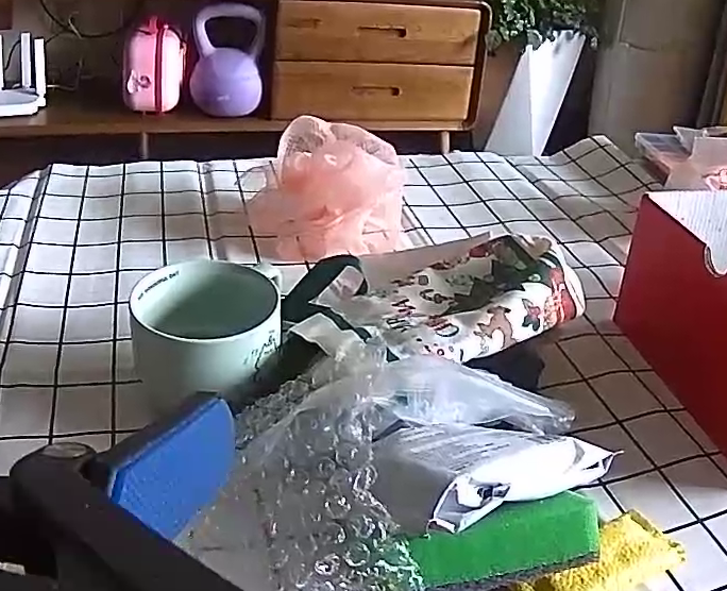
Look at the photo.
1. the depth at the yellow cloth at pixel (606,575)?
Around 34.7 cm.
2. the depth at the printed fabric roll at pixel (473,299)?
Around 45.7 cm.
3. the depth at the green sponge at pixel (505,543)?
Around 31.7 cm.
4. the depth at the surface at (360,22)?
Around 174.6 cm.
5. the depth at the surface at (586,219)?
Around 72.3 cm.
